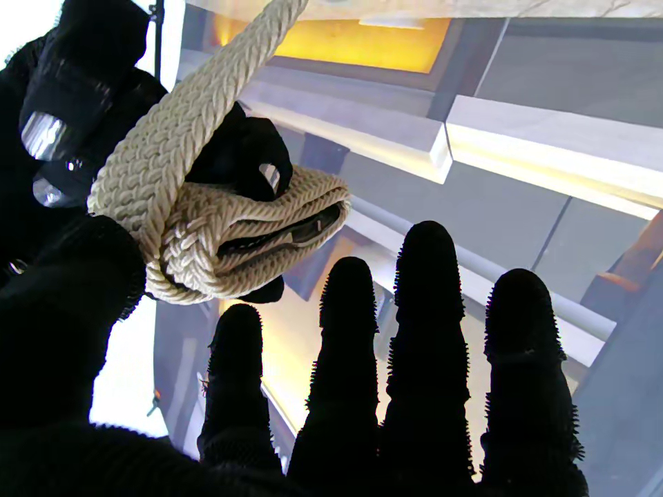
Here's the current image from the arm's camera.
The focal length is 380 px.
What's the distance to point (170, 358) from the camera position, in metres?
1.138 m

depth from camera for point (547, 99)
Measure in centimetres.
37.0 cm

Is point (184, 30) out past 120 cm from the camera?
no

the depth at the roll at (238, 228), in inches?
4.9 in

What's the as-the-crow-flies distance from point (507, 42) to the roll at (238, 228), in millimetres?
415 mm

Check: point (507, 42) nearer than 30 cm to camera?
no

